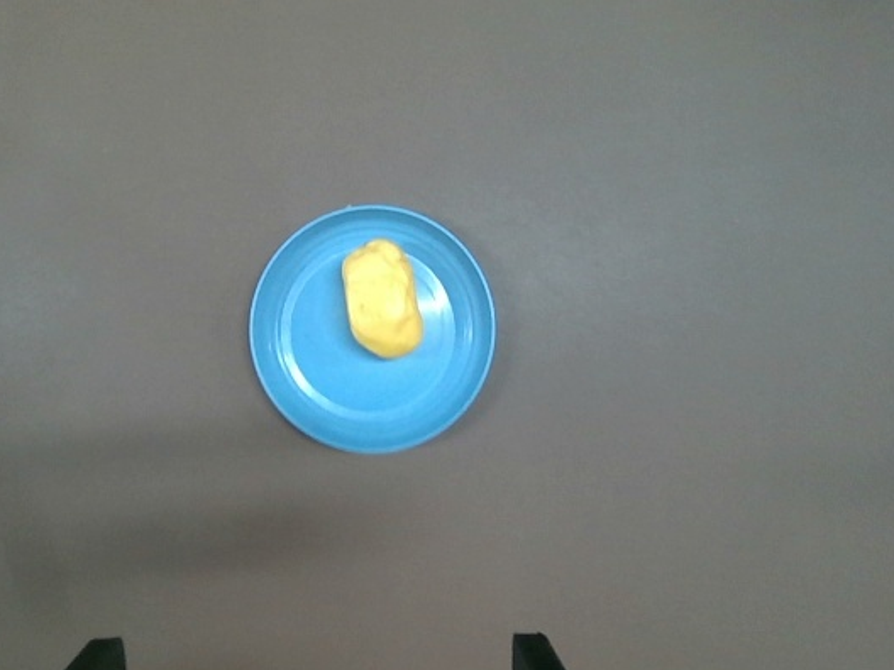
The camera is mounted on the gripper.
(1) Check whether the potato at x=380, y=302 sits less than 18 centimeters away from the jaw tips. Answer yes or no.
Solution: No.
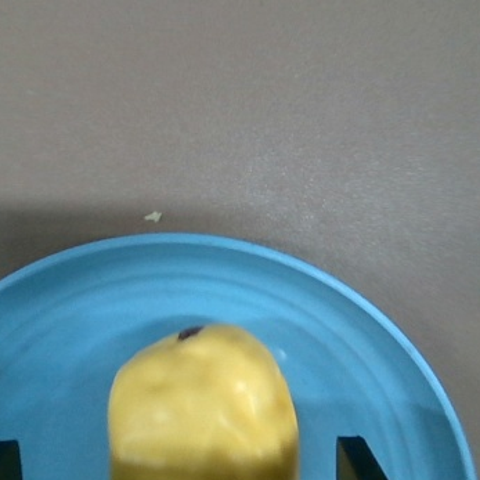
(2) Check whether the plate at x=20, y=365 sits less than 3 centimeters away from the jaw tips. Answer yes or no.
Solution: No.
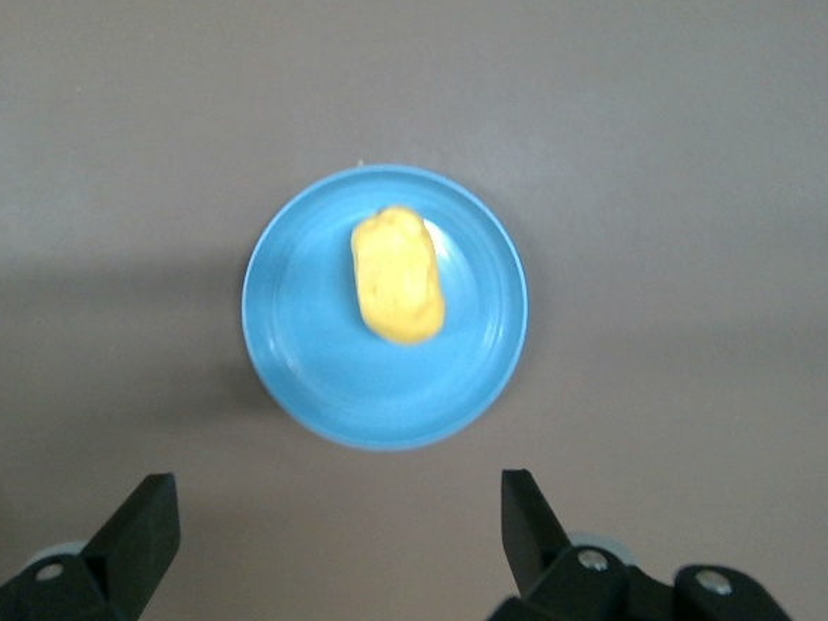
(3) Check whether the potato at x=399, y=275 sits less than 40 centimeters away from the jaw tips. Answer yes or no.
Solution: Yes.
